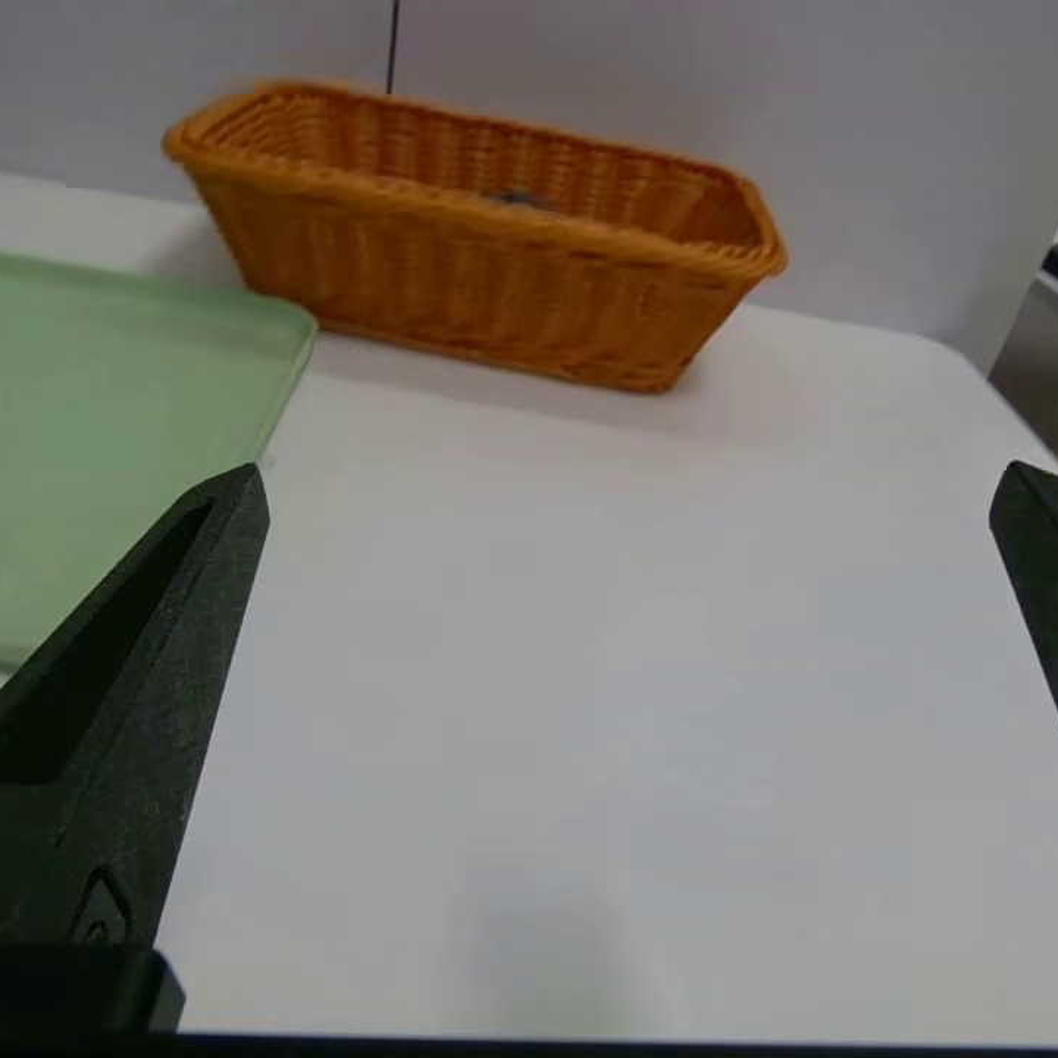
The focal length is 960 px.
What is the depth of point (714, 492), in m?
0.412
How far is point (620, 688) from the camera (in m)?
0.301
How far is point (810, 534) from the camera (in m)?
0.398
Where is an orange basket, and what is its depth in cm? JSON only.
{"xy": [478, 278], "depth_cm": 43.8}
